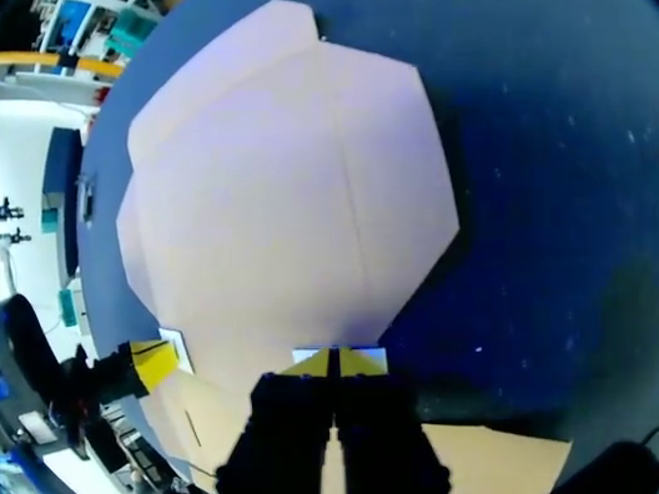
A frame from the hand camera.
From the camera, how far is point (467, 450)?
Approx. 76 mm
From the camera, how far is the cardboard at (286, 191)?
Approx. 109 mm
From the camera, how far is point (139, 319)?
Approx. 205 mm
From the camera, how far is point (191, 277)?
Approx. 146 mm
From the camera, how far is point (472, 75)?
Approx. 72 mm
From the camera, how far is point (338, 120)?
Approx. 96 mm
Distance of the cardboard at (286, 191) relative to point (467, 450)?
Approx. 141 mm
